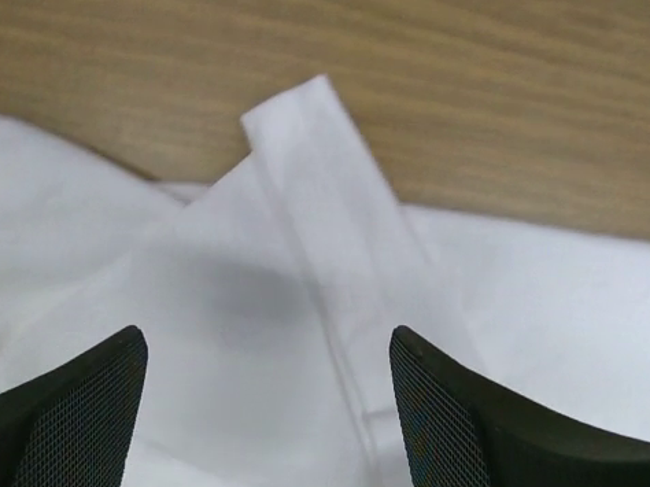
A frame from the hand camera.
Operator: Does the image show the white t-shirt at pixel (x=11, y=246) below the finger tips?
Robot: no
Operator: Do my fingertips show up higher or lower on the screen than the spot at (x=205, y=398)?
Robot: higher
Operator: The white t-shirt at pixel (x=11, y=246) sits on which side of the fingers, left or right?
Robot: left
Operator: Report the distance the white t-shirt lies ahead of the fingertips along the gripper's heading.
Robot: 0.055 meters
